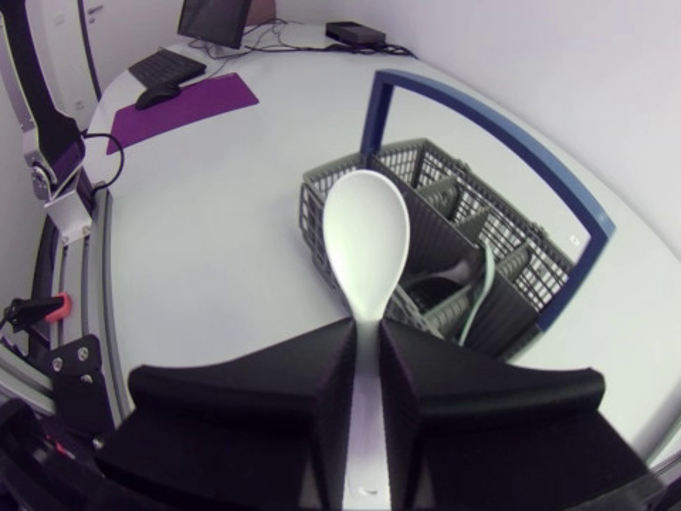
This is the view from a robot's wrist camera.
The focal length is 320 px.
What is the distance between the camera and the white plastic spoon located at (363, 234) (centimeters)? -> Roughly 10.0 centimeters from the viewpoint.
Give me the depth of the spot at (144, 97). Answer in centimeters. -> 61.0 centimeters.
How far is the spot at (112, 354) from me, looking through this camera (centimeters)? -> The camera is 26.3 centimeters from the spot at (112, 354).
Tell me which of the pale grey-green utensil located at (488, 268) and the spot at (145, 64) sits nearer to the lens. -> The pale grey-green utensil located at (488, 268) is nearer.
How much distance separates the camera from the spot at (315, 216) (centimeters)? -> It's 29.4 centimeters away.
dist the spot at (112, 354) to the pale grey-green utensil located at (488, 268) (centimeters)? -> About 35.6 centimeters, straight-line.
